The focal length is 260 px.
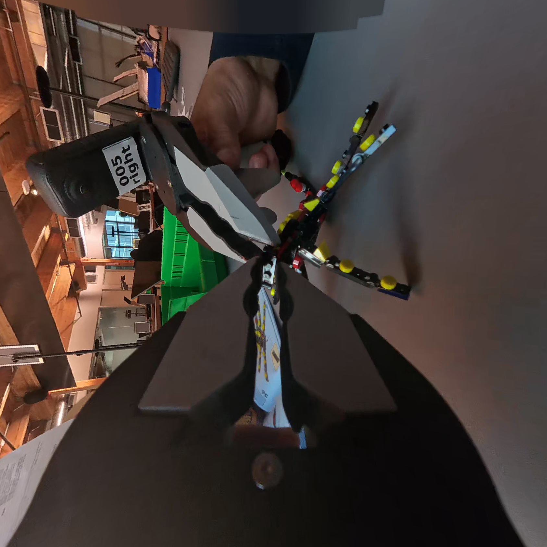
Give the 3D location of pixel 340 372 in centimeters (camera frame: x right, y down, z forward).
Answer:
(1.9, 2.8, 7.2)

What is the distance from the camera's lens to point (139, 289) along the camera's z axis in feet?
3.039

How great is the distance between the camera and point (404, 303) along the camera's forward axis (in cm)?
14.9

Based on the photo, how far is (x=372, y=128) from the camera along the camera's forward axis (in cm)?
17.4

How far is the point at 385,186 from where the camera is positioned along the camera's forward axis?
164 millimetres

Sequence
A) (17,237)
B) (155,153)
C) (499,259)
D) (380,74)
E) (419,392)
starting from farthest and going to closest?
(17,237) > (155,153) > (380,74) > (499,259) > (419,392)

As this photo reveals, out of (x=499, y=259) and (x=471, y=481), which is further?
(x=499, y=259)

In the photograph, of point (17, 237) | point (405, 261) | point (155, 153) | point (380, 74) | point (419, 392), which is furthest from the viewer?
point (17, 237)

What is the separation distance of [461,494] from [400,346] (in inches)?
4.27

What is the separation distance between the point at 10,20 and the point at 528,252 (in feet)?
24.582

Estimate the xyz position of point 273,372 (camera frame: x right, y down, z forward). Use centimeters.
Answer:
(0.0, 10.8, 28.0)

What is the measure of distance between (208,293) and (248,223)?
0.067m

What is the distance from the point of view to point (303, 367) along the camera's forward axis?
2.89 inches

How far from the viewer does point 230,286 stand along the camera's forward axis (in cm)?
10.9

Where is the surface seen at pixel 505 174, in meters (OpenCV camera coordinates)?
(0.093, -0.039, 0.110)

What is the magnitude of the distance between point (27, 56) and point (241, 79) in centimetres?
722.9

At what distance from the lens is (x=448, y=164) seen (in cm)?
13.0

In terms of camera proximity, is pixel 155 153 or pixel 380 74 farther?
pixel 155 153

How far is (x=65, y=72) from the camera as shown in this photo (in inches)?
195.81

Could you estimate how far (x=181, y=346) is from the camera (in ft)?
0.262

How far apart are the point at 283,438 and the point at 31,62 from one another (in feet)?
23.991

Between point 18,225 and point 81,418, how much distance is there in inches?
195.98

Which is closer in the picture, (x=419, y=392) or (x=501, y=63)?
(x=419, y=392)
